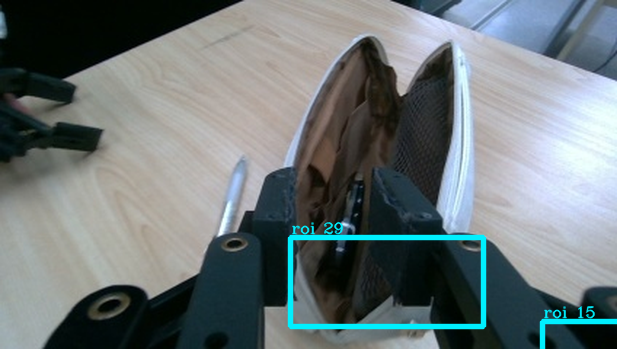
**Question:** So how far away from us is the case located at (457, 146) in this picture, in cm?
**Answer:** 15.4

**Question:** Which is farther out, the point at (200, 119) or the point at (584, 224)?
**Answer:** point at (200, 119)

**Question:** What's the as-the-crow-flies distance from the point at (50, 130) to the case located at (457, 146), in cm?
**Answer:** 31.2

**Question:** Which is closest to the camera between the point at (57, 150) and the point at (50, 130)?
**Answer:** point at (50, 130)

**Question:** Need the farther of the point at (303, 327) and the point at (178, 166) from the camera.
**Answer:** point at (178, 166)

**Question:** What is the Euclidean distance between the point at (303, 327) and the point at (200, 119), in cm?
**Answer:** 23.3

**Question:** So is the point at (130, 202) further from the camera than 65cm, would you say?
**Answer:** no

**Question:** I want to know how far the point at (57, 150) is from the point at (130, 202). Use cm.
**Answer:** 11.5

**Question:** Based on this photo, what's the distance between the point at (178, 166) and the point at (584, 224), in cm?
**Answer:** 34.7

